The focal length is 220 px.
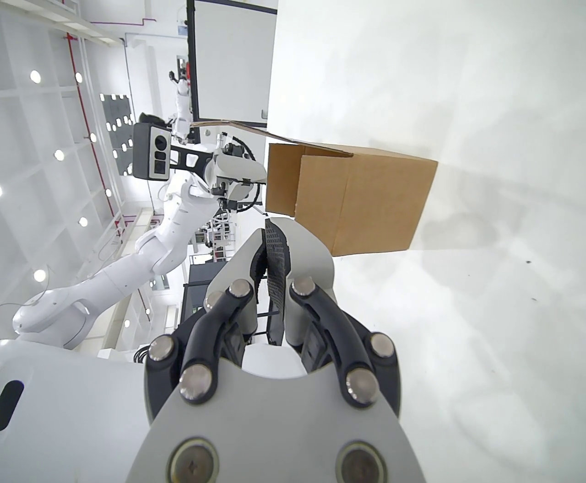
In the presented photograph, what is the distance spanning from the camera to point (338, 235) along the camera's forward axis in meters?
0.174

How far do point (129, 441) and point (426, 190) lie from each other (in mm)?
468

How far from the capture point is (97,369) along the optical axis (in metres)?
0.334

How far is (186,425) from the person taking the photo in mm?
51

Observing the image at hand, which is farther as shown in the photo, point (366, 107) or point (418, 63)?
point (366, 107)

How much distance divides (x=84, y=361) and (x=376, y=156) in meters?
0.512

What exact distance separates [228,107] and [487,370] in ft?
3.084

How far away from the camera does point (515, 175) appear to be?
4.69 inches

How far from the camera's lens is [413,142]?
18.8 cm

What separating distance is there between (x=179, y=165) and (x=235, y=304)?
315 millimetres

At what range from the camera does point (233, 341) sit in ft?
0.237

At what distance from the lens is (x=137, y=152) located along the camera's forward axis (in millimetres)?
264

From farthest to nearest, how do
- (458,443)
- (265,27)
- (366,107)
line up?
(265,27), (366,107), (458,443)

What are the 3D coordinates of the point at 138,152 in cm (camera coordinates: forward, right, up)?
(26.4, -18.0, 9.7)

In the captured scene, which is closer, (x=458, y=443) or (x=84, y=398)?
(x=458, y=443)

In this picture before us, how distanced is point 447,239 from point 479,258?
26 mm

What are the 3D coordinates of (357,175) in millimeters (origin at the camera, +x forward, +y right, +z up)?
(157, 51, 40)

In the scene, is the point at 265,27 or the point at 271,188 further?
the point at 265,27

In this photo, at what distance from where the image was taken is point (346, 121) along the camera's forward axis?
28.1cm

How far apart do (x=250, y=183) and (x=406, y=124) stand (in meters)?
0.162

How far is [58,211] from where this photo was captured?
3822 millimetres

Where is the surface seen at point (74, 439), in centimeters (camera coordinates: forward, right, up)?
(24.9, -27.6, -27.3)

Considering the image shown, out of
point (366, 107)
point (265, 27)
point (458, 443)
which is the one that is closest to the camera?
point (458, 443)
